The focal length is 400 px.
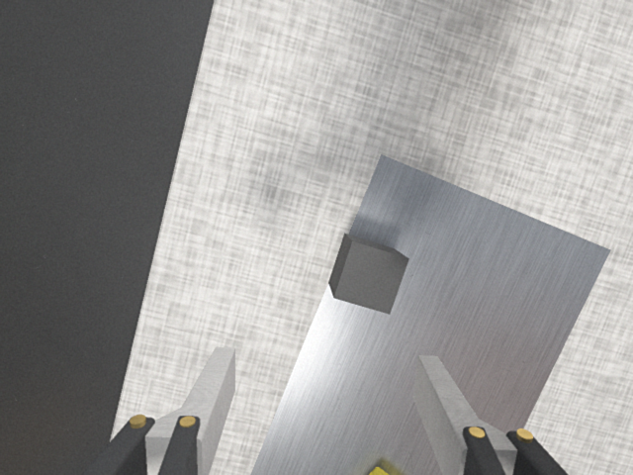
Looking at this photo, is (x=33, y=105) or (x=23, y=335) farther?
(x=23, y=335)

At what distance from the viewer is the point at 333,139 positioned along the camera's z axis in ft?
0.976

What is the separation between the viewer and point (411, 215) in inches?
12.16

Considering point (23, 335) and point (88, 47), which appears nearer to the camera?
point (88, 47)

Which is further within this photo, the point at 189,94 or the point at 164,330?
the point at 189,94

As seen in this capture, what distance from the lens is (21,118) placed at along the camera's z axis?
2.794ft

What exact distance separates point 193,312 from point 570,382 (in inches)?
12.56

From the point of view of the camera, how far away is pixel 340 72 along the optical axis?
0.954 feet

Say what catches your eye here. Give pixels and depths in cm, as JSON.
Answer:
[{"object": "block", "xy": [367, 273], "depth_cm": 27.1}]

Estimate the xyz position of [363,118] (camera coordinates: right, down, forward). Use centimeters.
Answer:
(3.5, -8.9, 29.6)

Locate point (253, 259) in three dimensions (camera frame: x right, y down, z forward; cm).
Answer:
(-4.8, 1.7, 30.7)

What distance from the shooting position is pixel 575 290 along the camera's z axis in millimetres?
326

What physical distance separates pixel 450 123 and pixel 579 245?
145mm

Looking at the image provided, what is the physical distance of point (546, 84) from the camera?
0.301 meters

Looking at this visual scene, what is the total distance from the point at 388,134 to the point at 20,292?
0.966m

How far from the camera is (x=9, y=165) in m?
0.864

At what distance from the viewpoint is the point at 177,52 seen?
2.794ft

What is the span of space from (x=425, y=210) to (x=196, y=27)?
2.511 feet
